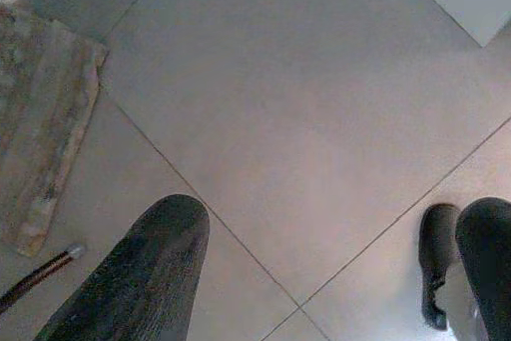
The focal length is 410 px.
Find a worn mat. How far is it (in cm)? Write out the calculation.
Position in the image: (35, 134)
Edge pixels: (4, 241), (49, 19)
Apparent span = sqrt((49 - 4)**2 + (241 - 19)**2) = 227 px
True span ~ 39.3 cm
Depth = focal length * true span / apparent span = 410 * 39.3 / 227 = 71.0 cm
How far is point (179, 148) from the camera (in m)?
0.665
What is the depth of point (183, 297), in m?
0.085
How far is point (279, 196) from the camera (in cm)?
63.8
